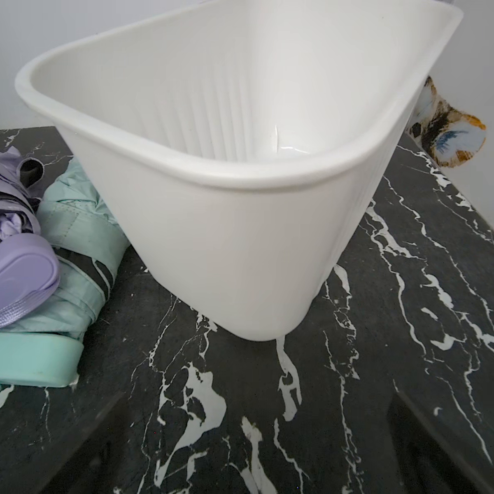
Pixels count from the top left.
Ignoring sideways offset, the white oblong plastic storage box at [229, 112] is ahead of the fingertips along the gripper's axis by 218 millimetres.
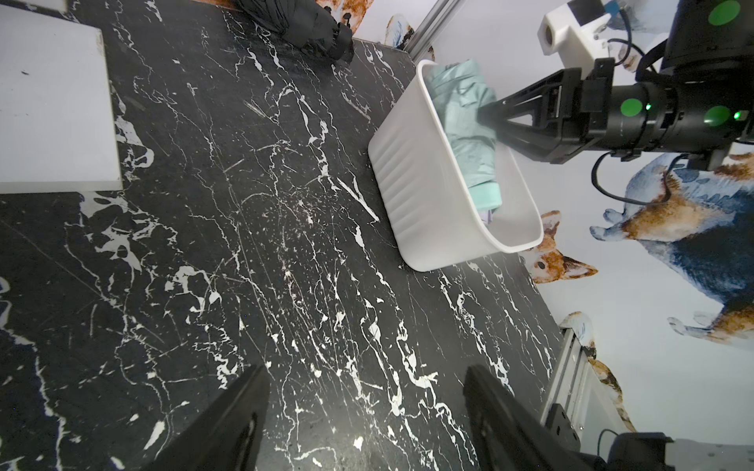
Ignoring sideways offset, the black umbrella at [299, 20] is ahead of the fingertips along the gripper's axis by 382 millimetres.
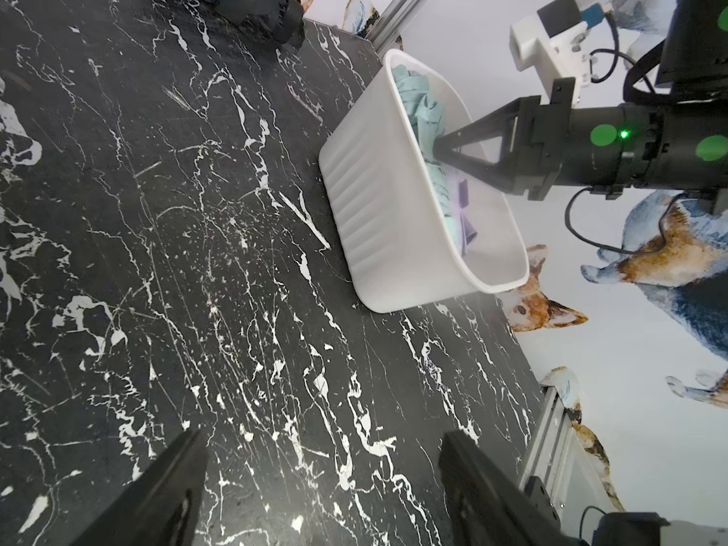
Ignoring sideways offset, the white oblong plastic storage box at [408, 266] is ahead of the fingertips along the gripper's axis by 200 millimetres.
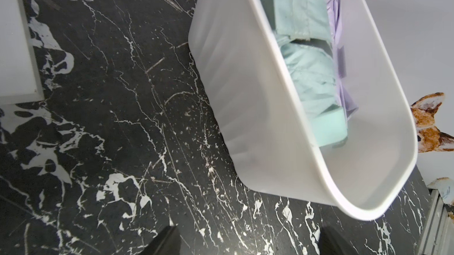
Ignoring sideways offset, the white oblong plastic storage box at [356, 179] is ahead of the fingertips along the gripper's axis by 78 millimetres.
